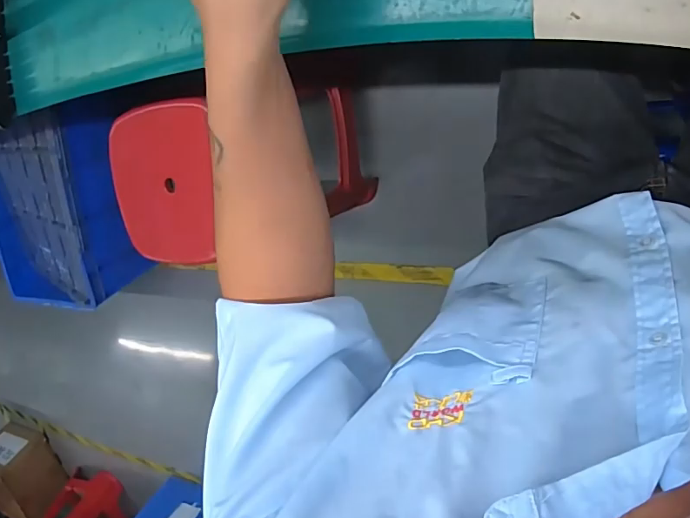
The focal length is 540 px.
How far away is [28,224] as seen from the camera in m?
1.209

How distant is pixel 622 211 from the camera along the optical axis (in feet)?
1.228

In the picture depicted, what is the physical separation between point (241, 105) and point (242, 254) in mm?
109

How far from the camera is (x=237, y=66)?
26.4 centimetres

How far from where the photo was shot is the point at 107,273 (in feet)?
3.895

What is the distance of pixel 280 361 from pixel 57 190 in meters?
0.939

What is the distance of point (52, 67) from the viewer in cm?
43.0

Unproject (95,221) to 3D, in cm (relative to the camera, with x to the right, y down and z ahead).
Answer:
(-56.8, -9.2, 111.6)

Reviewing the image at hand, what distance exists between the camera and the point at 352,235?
1.233 metres

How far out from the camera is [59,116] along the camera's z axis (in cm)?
94.5

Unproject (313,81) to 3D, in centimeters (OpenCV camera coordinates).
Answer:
(-7.5, -36.8, 107.8)

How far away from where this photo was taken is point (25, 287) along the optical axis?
1.265m

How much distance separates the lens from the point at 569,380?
274 millimetres

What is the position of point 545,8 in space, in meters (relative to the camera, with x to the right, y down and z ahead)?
(0.109, -0.147, 0.268)

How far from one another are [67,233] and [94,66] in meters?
0.735
